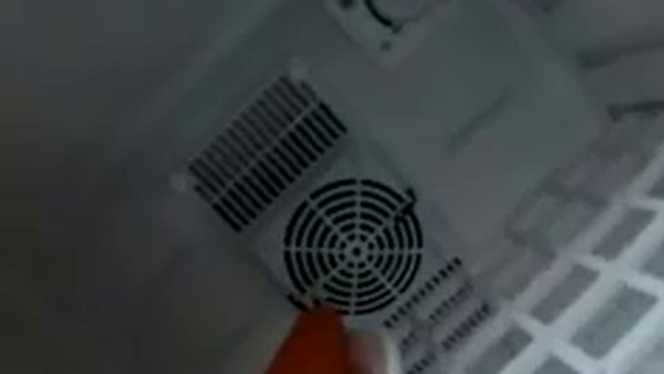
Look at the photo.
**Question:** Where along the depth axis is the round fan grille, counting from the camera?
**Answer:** Estimated at 9.4 in.

